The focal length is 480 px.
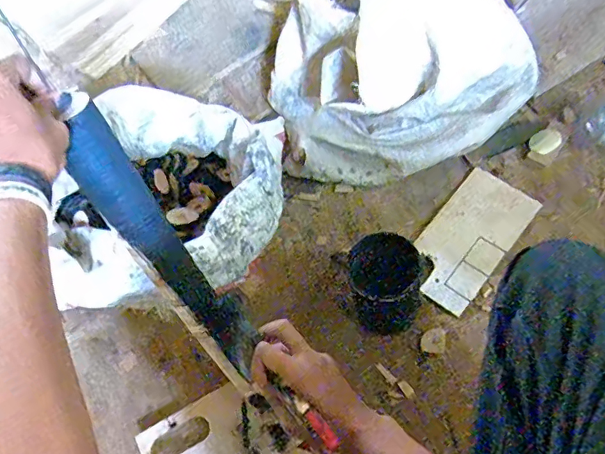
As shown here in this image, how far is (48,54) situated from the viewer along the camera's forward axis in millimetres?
1053

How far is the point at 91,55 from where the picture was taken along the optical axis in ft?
3.475

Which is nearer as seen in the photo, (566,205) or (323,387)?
(323,387)

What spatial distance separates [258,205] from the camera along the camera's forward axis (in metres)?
0.677

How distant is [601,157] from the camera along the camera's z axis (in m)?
0.855

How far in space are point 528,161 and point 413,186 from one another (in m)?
0.203

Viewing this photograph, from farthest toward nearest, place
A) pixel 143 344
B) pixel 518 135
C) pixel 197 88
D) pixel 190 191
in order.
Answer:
1. pixel 197 88
2. pixel 518 135
3. pixel 190 191
4. pixel 143 344

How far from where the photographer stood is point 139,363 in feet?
2.476

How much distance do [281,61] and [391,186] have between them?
337 millimetres

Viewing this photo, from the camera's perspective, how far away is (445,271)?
789mm

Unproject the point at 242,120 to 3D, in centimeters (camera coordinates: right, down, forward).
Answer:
(-9.0, -15.8, 73.6)

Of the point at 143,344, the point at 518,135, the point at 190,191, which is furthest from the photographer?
the point at 518,135

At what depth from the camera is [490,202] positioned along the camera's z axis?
0.843 meters

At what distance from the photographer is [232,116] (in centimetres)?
73.7

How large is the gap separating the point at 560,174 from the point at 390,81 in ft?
1.107

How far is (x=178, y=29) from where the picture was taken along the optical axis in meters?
1.094

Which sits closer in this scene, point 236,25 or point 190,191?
point 190,191

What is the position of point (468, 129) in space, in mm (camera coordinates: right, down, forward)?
(284, -165, 827)

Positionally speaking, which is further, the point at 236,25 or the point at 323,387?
the point at 236,25

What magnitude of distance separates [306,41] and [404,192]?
0.353 m

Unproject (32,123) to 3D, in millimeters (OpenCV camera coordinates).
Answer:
(-181, -69, 332)

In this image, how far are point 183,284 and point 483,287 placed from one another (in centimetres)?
48.8

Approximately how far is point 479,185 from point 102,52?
0.824 m
